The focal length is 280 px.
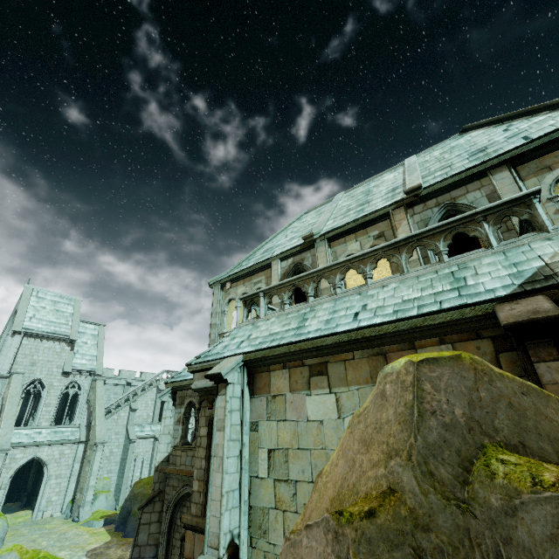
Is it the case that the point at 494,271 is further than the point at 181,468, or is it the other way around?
the point at 181,468

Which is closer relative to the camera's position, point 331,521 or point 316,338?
point 331,521

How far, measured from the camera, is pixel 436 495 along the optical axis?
2705 millimetres

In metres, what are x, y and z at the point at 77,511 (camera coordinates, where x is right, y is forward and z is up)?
(-17.33, 23.95, -19.87)

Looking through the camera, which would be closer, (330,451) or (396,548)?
(396,548)

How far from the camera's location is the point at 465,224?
22.7ft

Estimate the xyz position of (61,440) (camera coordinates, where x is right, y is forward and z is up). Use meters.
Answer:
(-20.95, 26.88, -15.50)

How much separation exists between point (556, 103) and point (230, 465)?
16.0 meters

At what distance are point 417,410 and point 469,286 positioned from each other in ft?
11.9

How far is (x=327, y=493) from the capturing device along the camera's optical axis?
4.00 meters

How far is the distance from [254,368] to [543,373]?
20.6 feet

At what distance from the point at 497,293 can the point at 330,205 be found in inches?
488

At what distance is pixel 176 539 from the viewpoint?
435 inches

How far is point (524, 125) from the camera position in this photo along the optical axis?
1048 cm

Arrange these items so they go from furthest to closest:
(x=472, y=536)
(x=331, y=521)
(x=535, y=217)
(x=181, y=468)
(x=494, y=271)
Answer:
(x=181, y=468)
(x=535, y=217)
(x=494, y=271)
(x=331, y=521)
(x=472, y=536)

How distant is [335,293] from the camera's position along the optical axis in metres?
8.52

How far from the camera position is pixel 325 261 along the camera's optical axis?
12.0 m

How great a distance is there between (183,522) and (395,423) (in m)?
7.90

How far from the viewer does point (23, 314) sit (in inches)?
1110

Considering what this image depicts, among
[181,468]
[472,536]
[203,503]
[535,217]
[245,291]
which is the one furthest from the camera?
[245,291]

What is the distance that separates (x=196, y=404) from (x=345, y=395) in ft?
28.4

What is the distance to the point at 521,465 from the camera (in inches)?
98.0

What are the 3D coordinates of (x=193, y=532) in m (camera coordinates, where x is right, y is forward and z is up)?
(-2.36, 7.67, -6.94)
